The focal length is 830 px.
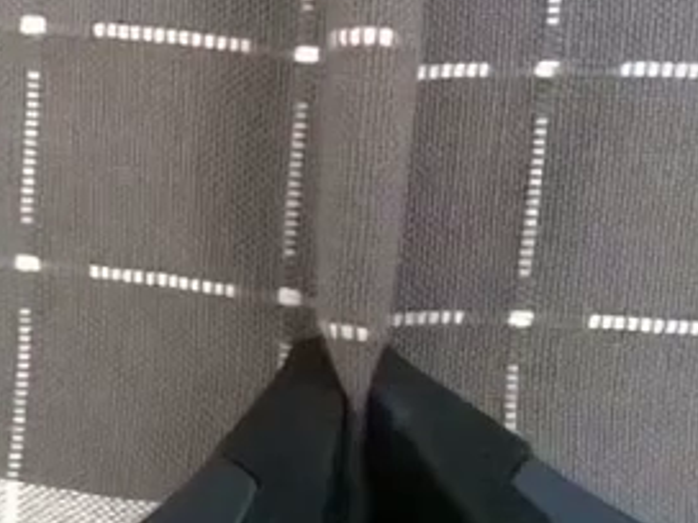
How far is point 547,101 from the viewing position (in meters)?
0.107

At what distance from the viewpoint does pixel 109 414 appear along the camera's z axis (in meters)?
0.111

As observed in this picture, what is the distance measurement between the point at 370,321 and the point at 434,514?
0.038m

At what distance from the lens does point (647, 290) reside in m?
0.110

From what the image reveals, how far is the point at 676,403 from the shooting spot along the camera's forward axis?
0.112 m

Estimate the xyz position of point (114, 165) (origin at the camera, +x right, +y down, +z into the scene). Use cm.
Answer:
(-3.1, -1.3, 10.7)

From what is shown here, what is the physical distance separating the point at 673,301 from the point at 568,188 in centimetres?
1.9

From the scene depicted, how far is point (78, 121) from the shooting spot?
4.16 inches

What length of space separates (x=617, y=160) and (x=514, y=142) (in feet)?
0.042

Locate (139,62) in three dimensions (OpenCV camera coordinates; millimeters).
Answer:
(-27, -26, 105)

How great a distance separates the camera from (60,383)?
110 mm

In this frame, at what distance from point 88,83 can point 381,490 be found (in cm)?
6.3

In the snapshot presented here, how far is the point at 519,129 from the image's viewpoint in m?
0.107

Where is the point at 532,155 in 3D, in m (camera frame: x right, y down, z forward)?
(0.023, -0.013, 0.108)

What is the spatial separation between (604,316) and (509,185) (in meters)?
0.021

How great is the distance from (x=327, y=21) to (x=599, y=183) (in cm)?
4.0

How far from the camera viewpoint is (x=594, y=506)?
67mm

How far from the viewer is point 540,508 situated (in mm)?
66
